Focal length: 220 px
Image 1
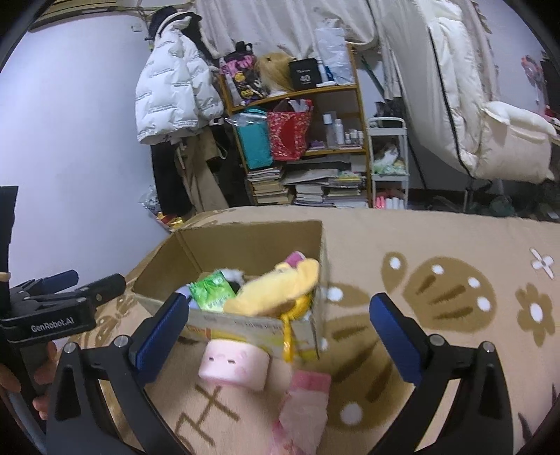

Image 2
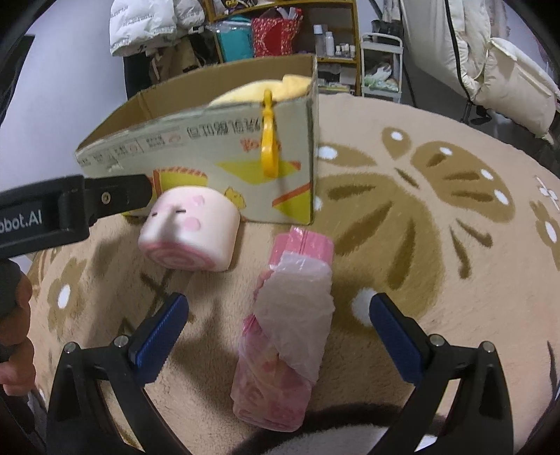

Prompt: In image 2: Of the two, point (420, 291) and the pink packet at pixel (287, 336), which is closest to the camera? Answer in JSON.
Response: {"estimate": "pink packet at pixel (287, 336)"}

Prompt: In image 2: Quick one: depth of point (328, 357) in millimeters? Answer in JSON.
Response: {"estimate_mm": 122}

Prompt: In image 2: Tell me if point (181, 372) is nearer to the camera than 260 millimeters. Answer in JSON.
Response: {"estimate": true}

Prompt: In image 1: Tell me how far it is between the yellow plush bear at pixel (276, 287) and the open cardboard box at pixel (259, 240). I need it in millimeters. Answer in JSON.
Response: {"estimate_mm": 118}

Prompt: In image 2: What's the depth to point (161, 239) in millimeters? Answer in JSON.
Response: {"estimate_mm": 134}

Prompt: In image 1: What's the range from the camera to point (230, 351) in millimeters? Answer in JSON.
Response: {"estimate_mm": 213}

